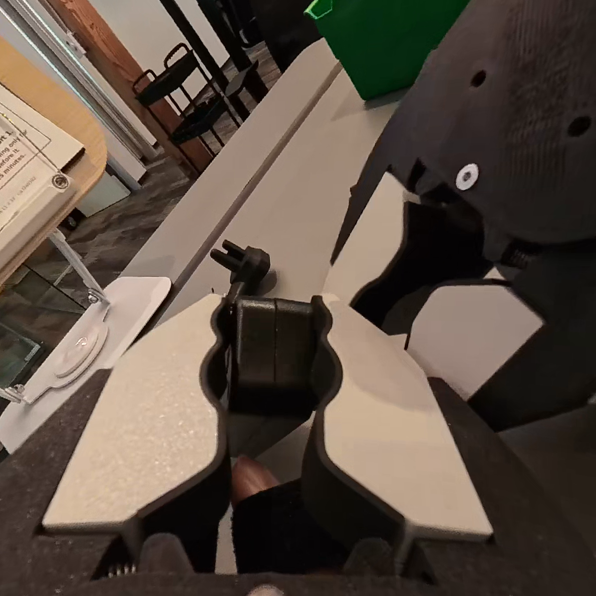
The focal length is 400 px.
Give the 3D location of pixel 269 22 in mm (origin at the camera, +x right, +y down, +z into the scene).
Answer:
(-108, -951, 1483)

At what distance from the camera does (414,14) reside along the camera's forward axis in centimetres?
36.2

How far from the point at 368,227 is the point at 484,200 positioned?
0.046 meters

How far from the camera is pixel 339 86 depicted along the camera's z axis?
54.0 cm

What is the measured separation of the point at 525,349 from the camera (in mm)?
87

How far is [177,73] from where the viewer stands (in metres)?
2.229

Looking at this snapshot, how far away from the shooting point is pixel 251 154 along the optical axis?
0.556 meters

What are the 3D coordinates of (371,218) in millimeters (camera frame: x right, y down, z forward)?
(23, -25, 136)

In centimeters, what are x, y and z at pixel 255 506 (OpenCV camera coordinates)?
(-1.1, 5.1, 9.5)

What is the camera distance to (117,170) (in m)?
3.953

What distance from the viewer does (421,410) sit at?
84 mm

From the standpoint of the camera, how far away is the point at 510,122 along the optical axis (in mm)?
93

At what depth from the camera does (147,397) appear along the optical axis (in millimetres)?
83

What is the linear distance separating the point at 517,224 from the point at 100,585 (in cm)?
9.6
